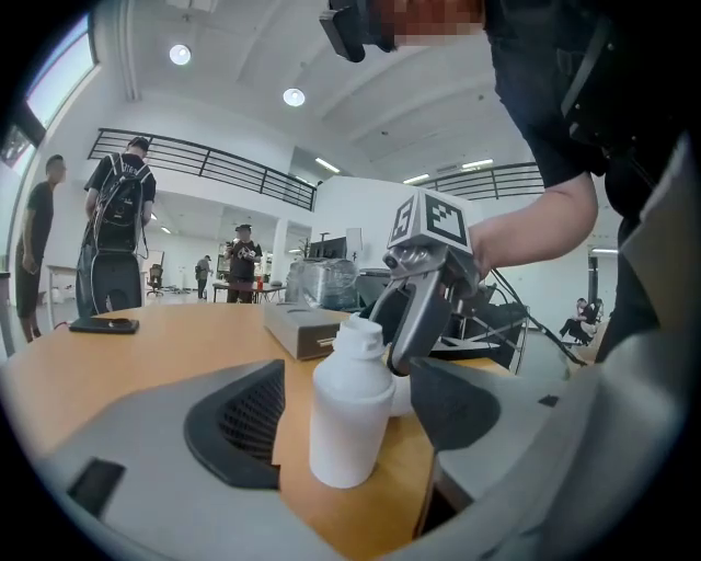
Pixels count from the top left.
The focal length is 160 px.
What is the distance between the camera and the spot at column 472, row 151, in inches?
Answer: Roughly 211.2 in.
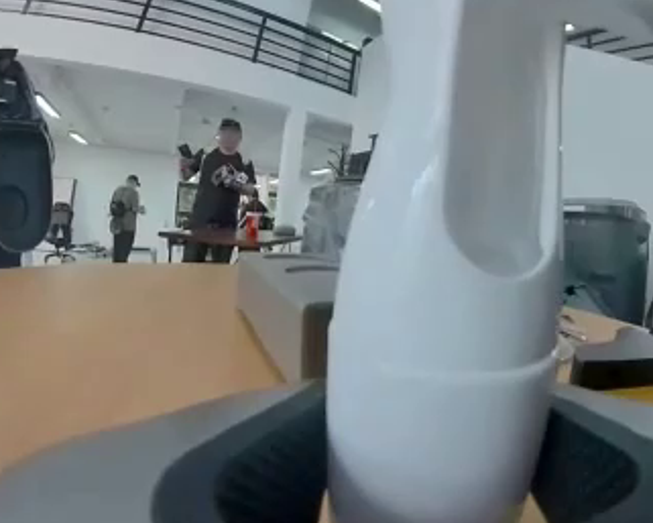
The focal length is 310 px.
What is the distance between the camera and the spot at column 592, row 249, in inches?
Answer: Roughly 51.3 in.
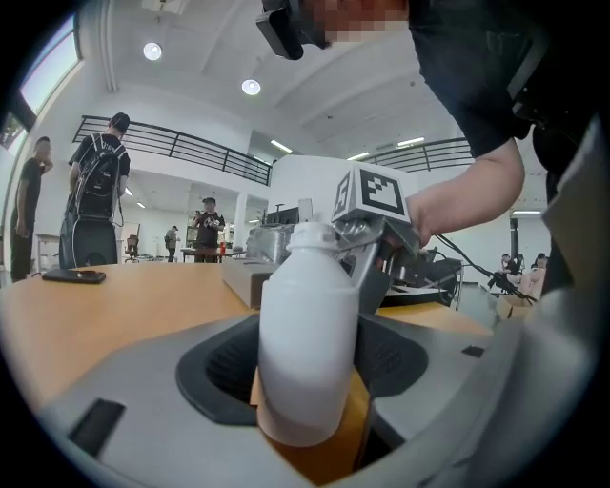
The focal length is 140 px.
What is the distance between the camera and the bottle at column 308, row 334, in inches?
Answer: Roughly 3.8 in.
